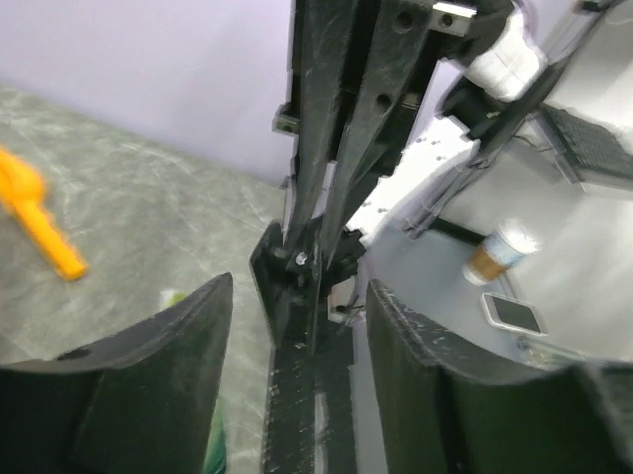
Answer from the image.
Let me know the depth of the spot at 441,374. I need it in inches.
Approximately 2.5 in

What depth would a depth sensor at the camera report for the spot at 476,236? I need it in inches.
Approximately 37.2 in

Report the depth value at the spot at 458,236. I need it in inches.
Approximately 37.2 in

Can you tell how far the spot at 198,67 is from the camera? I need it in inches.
Approximately 26.4 in

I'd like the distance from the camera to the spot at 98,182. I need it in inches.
Approximately 23.4 in

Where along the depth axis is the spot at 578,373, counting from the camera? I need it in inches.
Approximately 1.4 in

